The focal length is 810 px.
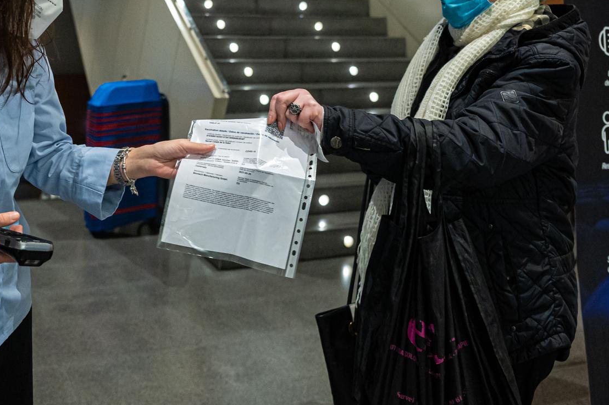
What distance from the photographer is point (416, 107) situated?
1915 millimetres

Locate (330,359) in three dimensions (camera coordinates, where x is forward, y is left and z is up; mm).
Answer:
(1866, -56, -355)

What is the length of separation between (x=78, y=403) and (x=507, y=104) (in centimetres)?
234

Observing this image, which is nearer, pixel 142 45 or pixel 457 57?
pixel 457 57

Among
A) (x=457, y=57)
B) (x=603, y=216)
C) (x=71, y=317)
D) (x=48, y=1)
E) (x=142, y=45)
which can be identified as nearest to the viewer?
(x=48, y=1)

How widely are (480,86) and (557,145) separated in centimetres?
20

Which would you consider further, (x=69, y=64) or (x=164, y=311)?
(x=69, y=64)

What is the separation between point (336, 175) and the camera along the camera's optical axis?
244 inches

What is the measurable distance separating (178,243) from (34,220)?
5253 millimetres

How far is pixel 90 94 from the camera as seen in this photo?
1143 centimetres

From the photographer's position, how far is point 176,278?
4960mm

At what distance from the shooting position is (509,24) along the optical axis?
178 centimetres

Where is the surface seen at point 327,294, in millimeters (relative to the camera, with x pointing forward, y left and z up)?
(4726, -131, -530)

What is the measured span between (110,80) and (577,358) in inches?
230

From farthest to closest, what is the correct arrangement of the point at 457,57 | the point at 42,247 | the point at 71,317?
the point at 71,317, the point at 457,57, the point at 42,247

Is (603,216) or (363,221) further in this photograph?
(603,216)

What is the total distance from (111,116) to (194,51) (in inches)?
31.6

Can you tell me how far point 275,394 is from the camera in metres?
3.41

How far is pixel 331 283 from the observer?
496cm

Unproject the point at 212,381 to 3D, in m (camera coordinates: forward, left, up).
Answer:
(3.51, 0.40, -0.77)

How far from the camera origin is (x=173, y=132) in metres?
6.40

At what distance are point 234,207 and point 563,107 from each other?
71 centimetres

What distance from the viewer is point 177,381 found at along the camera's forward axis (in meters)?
3.50
